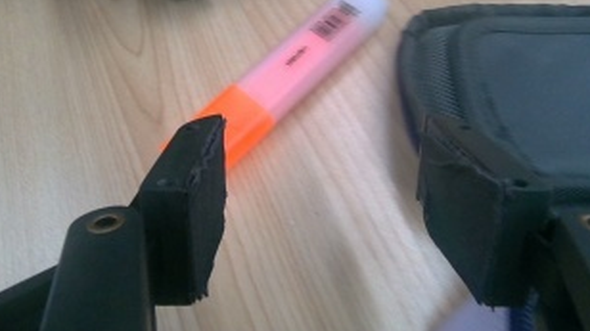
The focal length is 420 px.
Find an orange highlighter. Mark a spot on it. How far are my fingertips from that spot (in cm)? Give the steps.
Where the fingertips would meet: pixel (319, 153), depth: about 11.2 cm
Orange highlighter: pixel (257, 100), depth: about 16.5 cm
Ahead = object depth - fingertip depth = 16.5 - 11.2 = 5.3 cm
Right of the fingertips: about -2.0 cm
Down from the fingertips: about -1.7 cm
Total distance = sqrt(ahead^2 + right^2 + down^2) = sqrt(5.3^2 + (-2.0)^2 + (-1.7)^2) = 5.9 cm
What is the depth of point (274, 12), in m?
0.205
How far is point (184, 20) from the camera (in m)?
0.206
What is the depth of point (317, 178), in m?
0.165
